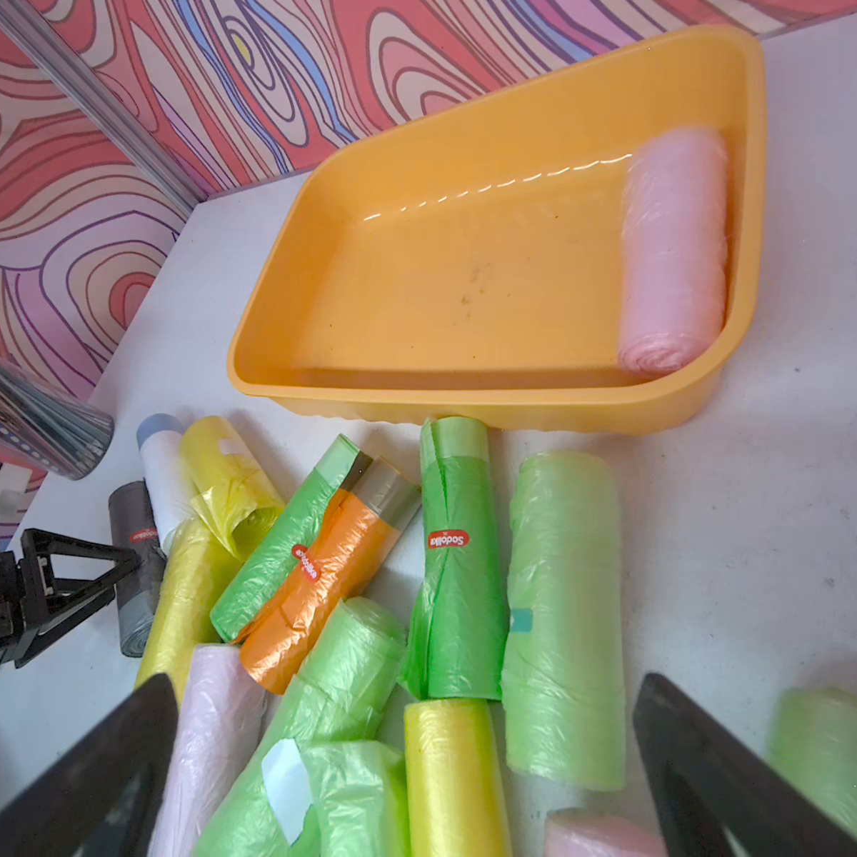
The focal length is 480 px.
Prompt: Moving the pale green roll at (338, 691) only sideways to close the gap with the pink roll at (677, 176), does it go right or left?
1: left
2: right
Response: 2: right

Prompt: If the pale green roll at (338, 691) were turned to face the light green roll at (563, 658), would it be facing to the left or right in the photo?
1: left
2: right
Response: 2: right

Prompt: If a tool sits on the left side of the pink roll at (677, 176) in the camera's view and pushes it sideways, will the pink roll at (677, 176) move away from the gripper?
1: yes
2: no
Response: 1: yes

